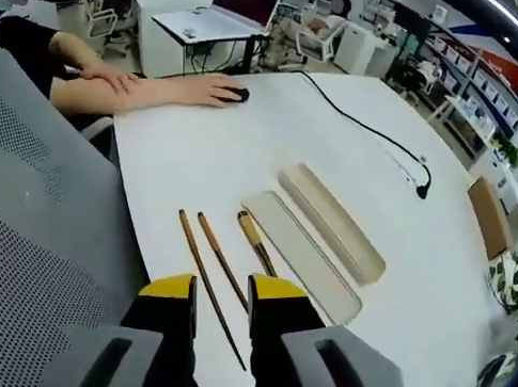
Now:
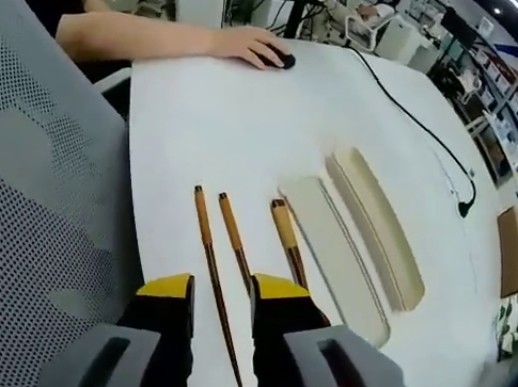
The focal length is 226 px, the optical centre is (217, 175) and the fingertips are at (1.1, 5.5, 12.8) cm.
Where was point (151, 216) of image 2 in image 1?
[148, 236]
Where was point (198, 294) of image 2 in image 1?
[198, 293]
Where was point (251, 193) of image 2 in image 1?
[221, 209]
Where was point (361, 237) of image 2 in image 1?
[316, 229]
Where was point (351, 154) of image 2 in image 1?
[299, 168]
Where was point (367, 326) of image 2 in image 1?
[338, 303]
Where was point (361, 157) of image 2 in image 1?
[308, 169]
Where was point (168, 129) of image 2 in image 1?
[151, 169]
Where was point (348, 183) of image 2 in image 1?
[298, 191]
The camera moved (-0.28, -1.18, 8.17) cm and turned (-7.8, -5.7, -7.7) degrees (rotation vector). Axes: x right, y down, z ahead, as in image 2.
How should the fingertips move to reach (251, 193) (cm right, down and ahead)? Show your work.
Match in image 1: (221, 209)
Lens distortion: small
Corrected for the turn = (221, 209) rotated by (7.8, 5.7, 7.7) degrees = (241, 180)
Shift in y = 180 - 193 = -13 px
Pixels from centre = 180 - 175 = 5 px
Depth = (focal length × move down - pixels from centre × move ahead) / shift = (226 × (-1.18) - 5 × 8.17) / (-13) = (-266.68 - 40.85) / (-13) = -307.53 / (-13) = 23.7 cm
Right of the camera = (x - centre x) × depth / focal length = (251 - 217) × 23.7 / 226 = 3.6 cm
Down from the camera = (y - centre y) × depth / focal length = (193 - 175) × 23.7 / 226 = 1.9 cm
From the fingertips = (right, down, depth) - fingertips = (3.6, 1.9, 23.7) - (1.1, 5.5, 12.8) = (2.5, -3.6, 10.9) cm
Would closing now pinch that exact spot? no
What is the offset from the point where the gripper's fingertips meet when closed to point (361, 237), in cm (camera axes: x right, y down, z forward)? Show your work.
Match in image 1: (316, 229)
Lens distortion: too large to triangulate
Depth by eye ≈ 22.6 cm
Right of the camera ≈ 17.3 cm
Down from the camera ≈ 7.5 cm
From the fingertips = (right, down, depth) - fingertips = (17.3, 7.5, 22.6) - (1.1, 5.5, 12.8) = (16.2, 2.0, 9.8) cm
Would closing now pinch that exact spot? no
